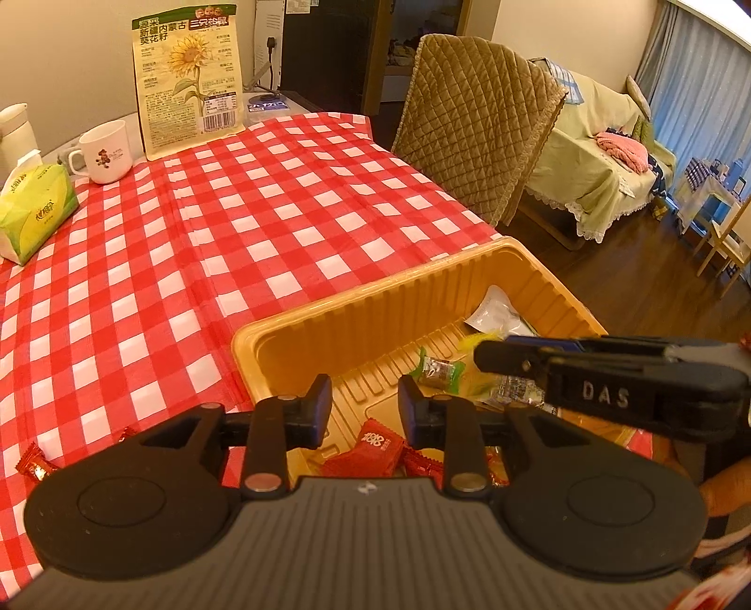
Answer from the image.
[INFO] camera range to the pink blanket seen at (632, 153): 198.0 centimeters
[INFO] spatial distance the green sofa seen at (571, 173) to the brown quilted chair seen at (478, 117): 113.2 centimeters
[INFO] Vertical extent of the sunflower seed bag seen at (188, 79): 22.6 centimeters
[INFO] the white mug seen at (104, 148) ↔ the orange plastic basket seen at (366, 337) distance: 48.2 centimeters
